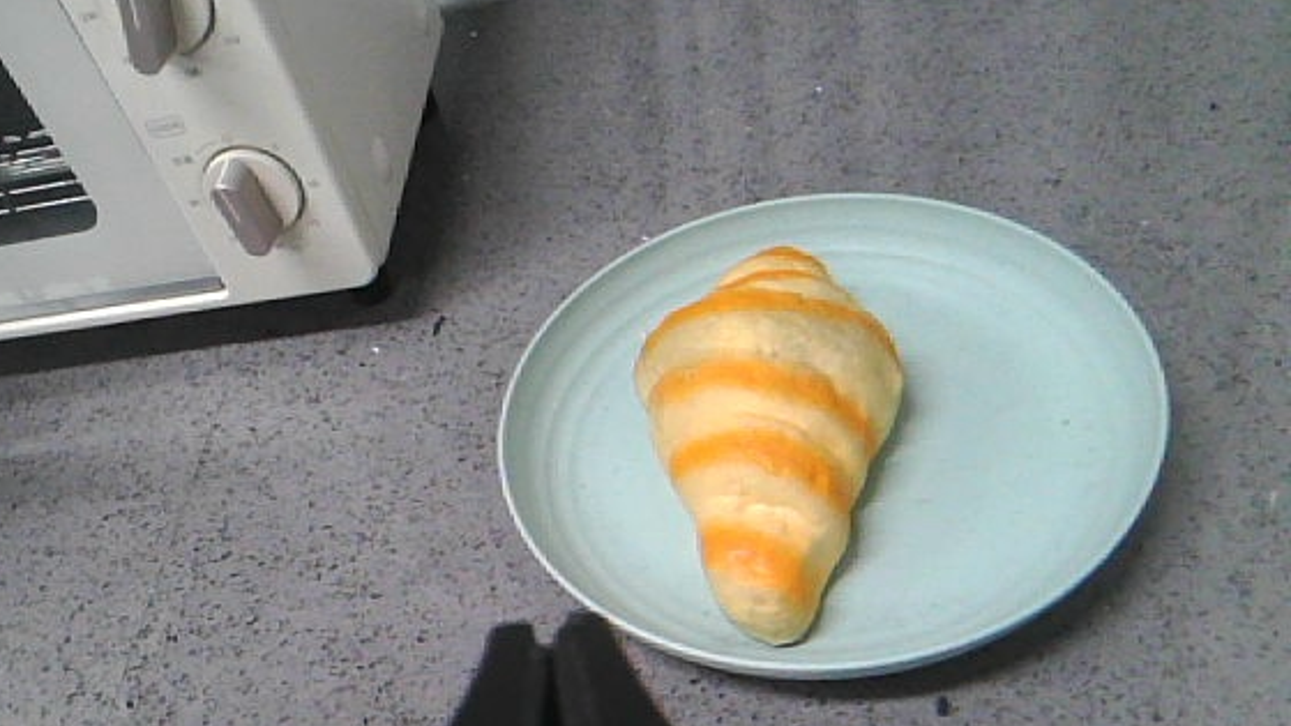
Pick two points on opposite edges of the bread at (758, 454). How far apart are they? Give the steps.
True size ~ 7.5 cm
Edges: (676, 488), (900, 396)
Size in the image = sqrt((900 - 676)**2 + (488 - 396)**2) = 242 px
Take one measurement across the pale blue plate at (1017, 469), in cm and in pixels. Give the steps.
True size ~ 19.6 cm
Edges: (499, 437), (1165, 437)
Size in the image = 1165 - 499 = 666 px
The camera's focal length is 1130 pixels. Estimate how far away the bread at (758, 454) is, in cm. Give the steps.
Depth = focal length * true size / size in the image = 1130 * 7.5 / 242 = 35.0 cm
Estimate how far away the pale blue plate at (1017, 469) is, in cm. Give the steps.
Depth = focal length * true size / size in the image = 1130 * 19.6 / 666 = 33.3 cm
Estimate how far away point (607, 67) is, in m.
0.587
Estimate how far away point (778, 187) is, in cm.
47.7
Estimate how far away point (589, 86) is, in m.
0.578
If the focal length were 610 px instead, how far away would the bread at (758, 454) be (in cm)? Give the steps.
Depth = focal length * true size / size in the image = 610 * 7.5 / 242 = 18.9 cm
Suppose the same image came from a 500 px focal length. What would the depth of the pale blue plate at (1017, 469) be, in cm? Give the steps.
Depth = focal length * true size / size in the image = 500 * 19.6 / 666 = 14.7 cm
